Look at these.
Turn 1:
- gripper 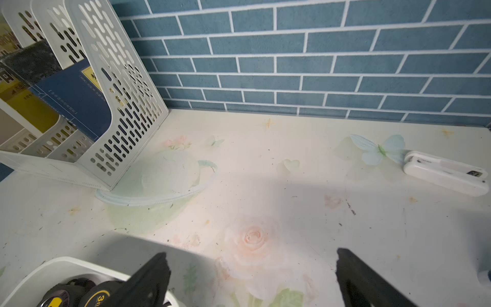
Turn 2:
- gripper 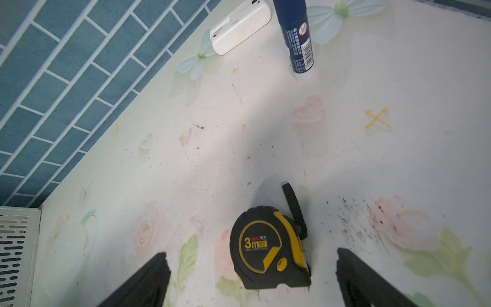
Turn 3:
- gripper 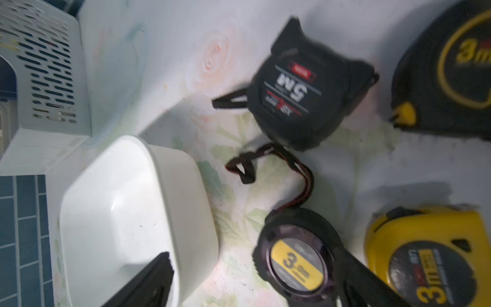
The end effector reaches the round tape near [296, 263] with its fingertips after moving 0.029 m to the right, 0.013 m down and 0.007 m forward.
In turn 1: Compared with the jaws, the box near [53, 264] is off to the left.
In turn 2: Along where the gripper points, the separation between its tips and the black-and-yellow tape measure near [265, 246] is 0.037 m.
